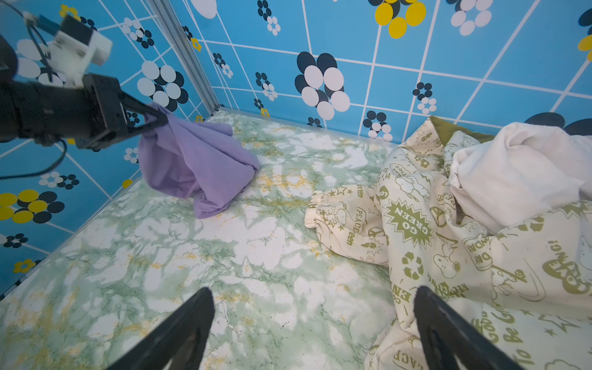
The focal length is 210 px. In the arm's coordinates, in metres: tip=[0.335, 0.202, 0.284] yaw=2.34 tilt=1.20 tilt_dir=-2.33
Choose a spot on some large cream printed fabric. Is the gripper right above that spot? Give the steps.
Large cream printed fabric: pixel (512, 279)
Going straight down, the gripper lands at: (330, 352)
Error right in the picture ≈ 0.211 m
Error up in the picture ≈ 0.049 m
Picture right, in the arm's axes = (cos(yaw), sin(yaw)) = (cos(2.34), sin(2.34)) = (-0.696, 0.718)
Picture up, in the arm's axes = (-sin(yaw), cos(yaw)) = (-0.718, -0.696)
Move = error right · picture right + error up · picture up = 0.211 · (-0.696, 0.718) + 0.049 · (-0.718, -0.696) = (-0.182, 0.117) m
Goal = tip + move = (0.335, 0.202) + (-0.182, 0.117) = (0.153, 0.319) m
Length of the move = √((-0.182)² + 0.117²) = 0.216 m
Lined up (within 0.02 m)? 0.216 ≥ 0.02, so no
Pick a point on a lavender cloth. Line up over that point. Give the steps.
Lavender cloth: pixel (196, 162)
Going straight down, the gripper lands at: (330, 352)
Error right in the picture ≈ -0.238 m
Error up in the picture ≈ 0.269 m
Picture right, in the arm's axes = (cos(yaw), sin(yaw)) = (cos(2.34), sin(2.34)) = (-0.696, 0.718)
Picture up, in the arm's axes = (-sin(yaw), cos(yaw)) = (-0.718, -0.696)
Move = error right · picture right + error up · picture up = -0.238 · (-0.696, 0.718) + 0.269 · (-0.718, -0.696) = (-0.027, -0.358) m
Goal = tip + move = (0.335, 0.202) + (-0.027, -0.358) = (0.308, -0.156) m
Length of the move = √((-0.027)² + (-0.358)²) = 0.359 m
Lined up before moving (within 0.02 m)? 0.359 ≥ 0.02, so no
